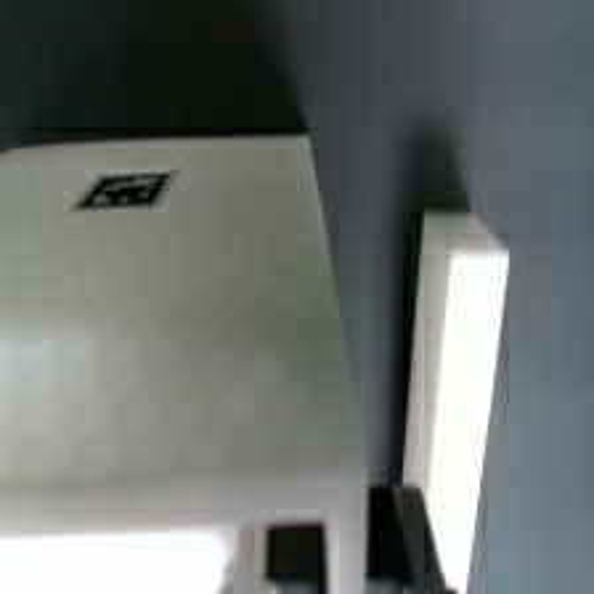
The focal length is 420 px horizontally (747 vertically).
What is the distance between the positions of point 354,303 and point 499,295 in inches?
2.25

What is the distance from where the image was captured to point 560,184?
0.174 metres

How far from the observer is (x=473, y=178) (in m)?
0.172

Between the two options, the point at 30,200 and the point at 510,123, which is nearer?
the point at 30,200

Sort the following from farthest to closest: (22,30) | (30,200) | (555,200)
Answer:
1. (555,200)
2. (22,30)
3. (30,200)

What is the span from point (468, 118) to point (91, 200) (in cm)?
13.6

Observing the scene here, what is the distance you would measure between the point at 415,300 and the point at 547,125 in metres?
0.065

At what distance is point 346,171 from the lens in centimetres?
16.9

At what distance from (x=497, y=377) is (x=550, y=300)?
0.095ft

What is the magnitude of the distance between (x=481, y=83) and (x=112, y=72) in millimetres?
140

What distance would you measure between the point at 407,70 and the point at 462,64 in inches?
0.85

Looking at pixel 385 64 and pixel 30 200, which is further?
pixel 385 64

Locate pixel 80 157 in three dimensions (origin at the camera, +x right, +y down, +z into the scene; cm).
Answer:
(-7.3, -2.5, 14.0)

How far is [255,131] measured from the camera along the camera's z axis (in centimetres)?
16.4

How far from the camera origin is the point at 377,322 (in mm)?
183

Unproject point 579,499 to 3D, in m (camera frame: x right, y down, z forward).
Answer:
(0.139, 0.058, 0.209)

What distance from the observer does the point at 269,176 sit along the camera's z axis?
0.427 feet

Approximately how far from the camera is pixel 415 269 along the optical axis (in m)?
0.179

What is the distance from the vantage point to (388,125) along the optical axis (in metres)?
0.166

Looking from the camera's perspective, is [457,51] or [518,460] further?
[518,460]

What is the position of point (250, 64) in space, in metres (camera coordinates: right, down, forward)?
(-0.019, -0.048, 0.158)

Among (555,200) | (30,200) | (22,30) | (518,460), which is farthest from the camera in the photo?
(518,460)

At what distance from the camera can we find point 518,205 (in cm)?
17.5
